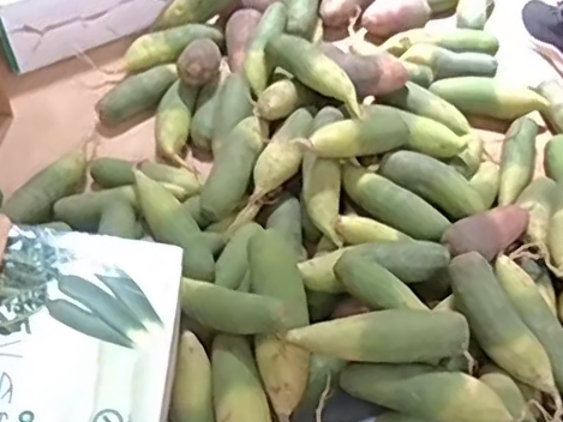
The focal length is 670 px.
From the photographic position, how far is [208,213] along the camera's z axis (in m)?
0.979

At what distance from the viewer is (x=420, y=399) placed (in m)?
0.751

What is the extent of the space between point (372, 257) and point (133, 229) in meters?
0.355

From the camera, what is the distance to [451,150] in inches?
41.89

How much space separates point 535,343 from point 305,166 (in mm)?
402

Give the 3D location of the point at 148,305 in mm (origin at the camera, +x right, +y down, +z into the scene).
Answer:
(-141, 101, 705)

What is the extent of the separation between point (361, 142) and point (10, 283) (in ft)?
1.712

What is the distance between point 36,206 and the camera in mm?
1025

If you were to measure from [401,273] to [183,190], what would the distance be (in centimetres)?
35.8

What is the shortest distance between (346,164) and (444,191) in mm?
153

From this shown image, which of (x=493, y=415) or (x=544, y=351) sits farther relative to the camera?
(x=544, y=351)

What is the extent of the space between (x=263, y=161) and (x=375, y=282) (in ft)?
0.944

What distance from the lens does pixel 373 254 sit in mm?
886

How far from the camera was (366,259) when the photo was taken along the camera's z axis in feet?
2.855

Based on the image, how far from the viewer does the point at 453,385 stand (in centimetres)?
75.1

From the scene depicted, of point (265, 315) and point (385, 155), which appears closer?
point (265, 315)

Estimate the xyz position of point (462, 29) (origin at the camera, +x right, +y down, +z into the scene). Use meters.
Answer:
(0.347, -0.338, 1.352)

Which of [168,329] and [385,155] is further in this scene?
[385,155]

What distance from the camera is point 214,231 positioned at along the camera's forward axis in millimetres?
980

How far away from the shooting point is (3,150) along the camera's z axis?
1170mm

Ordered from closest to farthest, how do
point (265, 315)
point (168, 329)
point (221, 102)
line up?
point (168, 329) → point (265, 315) → point (221, 102)

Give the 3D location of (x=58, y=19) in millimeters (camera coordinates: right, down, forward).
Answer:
(-392, -328, 1255)

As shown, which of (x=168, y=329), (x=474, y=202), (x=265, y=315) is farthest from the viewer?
(x=474, y=202)
